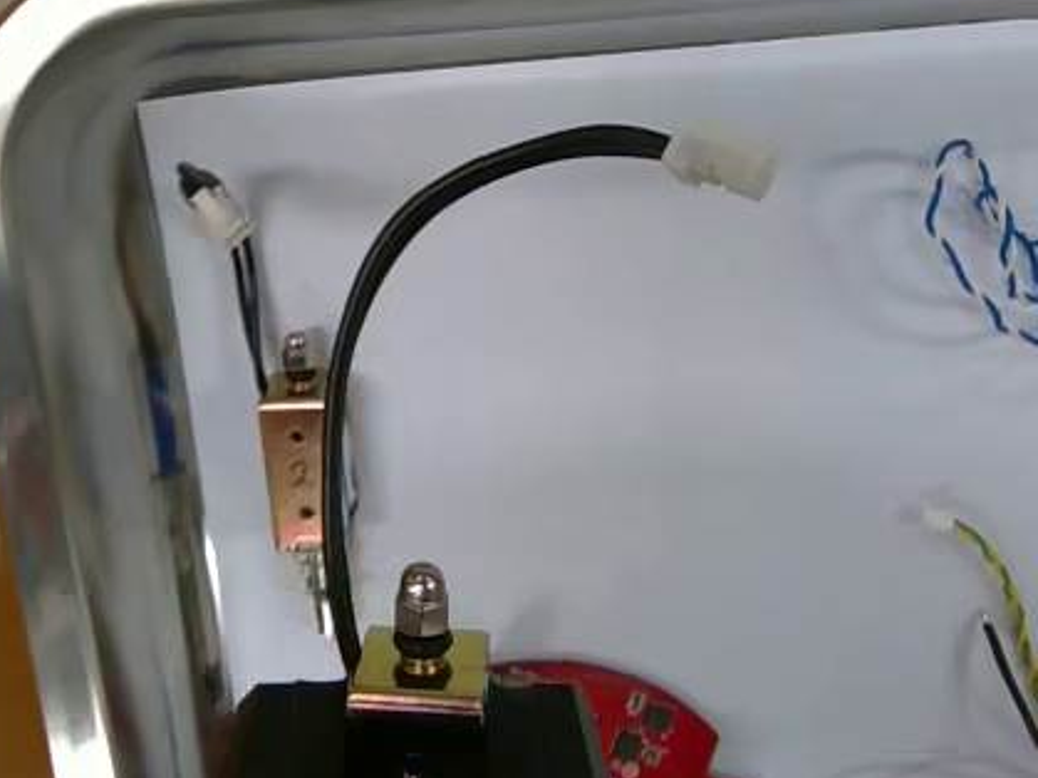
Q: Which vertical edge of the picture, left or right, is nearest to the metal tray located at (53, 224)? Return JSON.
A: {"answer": "left"}
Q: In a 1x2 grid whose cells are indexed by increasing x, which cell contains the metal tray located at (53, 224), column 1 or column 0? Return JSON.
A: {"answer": "column 0"}
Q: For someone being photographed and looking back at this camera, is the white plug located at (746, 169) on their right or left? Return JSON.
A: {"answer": "left"}
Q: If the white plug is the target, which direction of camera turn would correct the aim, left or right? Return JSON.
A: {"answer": "right"}
